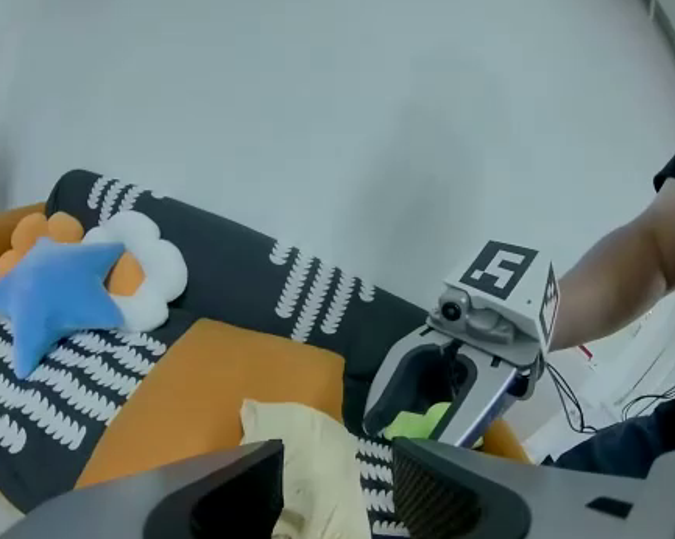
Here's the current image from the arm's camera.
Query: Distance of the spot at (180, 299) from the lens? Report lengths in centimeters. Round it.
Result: 57 cm
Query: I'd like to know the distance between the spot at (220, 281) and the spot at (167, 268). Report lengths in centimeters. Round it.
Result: 14 cm
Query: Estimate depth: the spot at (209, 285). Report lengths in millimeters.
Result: 584 mm
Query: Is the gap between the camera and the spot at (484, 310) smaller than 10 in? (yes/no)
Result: Yes
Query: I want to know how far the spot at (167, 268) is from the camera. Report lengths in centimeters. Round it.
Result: 51 cm
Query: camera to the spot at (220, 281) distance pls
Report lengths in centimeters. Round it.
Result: 59 cm
